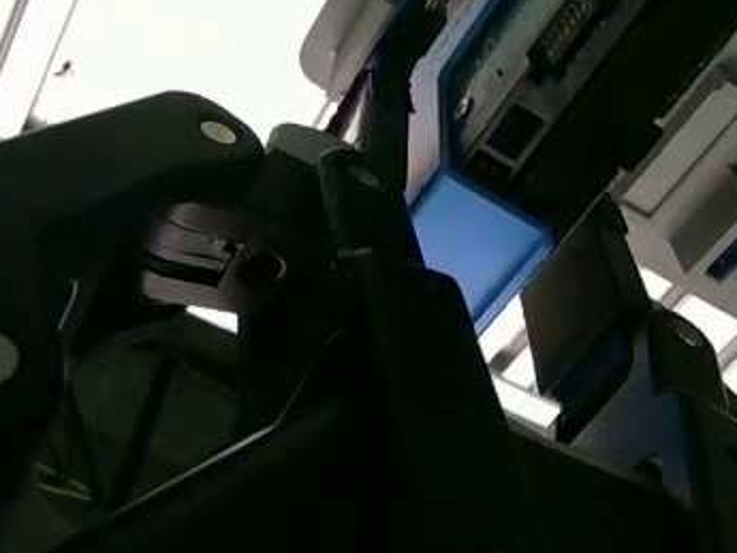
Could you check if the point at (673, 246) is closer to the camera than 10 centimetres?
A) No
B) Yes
A
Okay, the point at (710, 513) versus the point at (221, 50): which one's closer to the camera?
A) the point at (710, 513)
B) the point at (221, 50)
A
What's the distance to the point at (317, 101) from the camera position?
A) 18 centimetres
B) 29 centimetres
B
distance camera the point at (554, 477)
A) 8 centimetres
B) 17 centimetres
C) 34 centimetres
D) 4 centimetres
A
